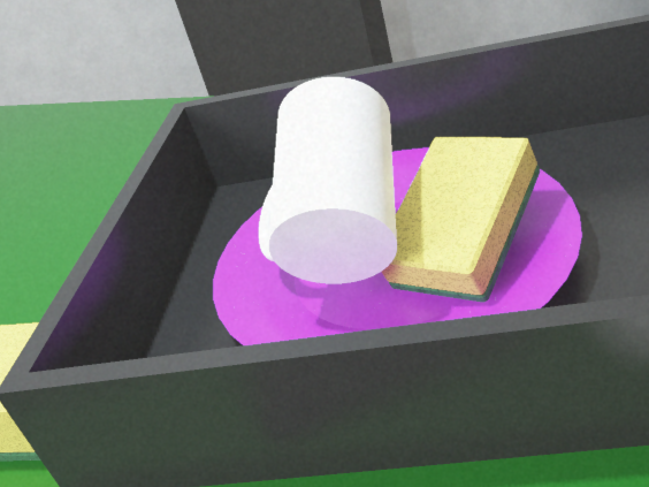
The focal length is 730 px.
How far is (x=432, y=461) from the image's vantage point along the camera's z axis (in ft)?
1.08

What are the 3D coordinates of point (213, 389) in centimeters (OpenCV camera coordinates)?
(-4.7, 6.2, 31.6)

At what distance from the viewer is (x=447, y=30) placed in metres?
2.60

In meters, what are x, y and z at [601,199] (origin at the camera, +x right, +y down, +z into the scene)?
(0.176, -0.028, 0.458)

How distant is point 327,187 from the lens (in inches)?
14.45

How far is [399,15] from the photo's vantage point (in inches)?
100.79

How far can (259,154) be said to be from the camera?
579 mm

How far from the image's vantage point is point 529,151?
41.8cm

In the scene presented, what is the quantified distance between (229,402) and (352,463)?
6.5 cm

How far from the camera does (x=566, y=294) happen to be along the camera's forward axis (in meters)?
0.40

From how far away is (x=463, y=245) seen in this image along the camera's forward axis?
38.7 centimetres

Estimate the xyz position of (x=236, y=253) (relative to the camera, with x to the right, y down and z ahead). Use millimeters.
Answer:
(-57, 7, 479)

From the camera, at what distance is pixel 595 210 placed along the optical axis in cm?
45.0

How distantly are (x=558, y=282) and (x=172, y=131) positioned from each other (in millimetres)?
296
